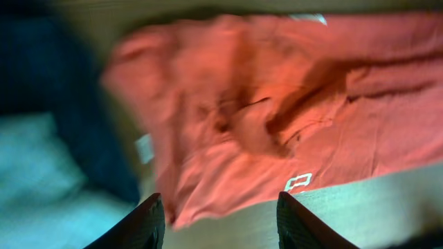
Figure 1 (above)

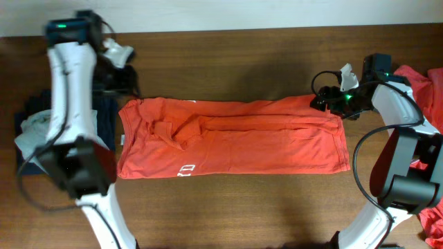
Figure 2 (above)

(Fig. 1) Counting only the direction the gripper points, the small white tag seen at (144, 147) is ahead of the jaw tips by 158 millimetres.
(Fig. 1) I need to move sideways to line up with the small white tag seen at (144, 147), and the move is 93 millimetres left.
